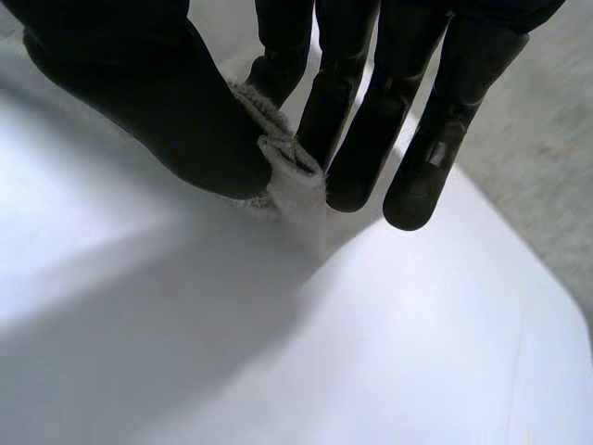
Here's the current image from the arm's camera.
* **pixel (586, 171) vs pixel (546, 341) depth delta:** 0.099 m
* **pixel (546, 341) ↔ pixel (560, 406) distance:** 0.078 m
* **pixel (588, 91) camera range:** 0.485 m
